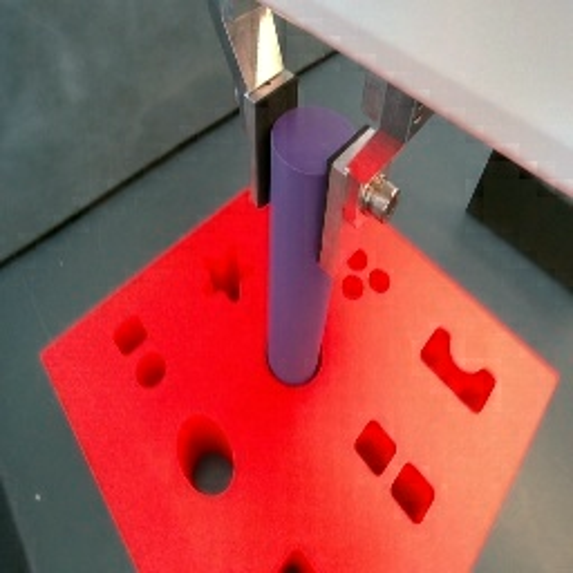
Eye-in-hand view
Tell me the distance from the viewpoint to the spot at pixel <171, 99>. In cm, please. approx. 38.0cm
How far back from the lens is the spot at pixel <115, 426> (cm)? approx. 19.4cm
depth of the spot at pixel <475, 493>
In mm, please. approx. 180mm
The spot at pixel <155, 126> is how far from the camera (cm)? approx. 37.3cm
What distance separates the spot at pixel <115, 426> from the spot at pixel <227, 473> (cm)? approx. 7.5cm
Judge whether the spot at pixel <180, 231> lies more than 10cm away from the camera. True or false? true
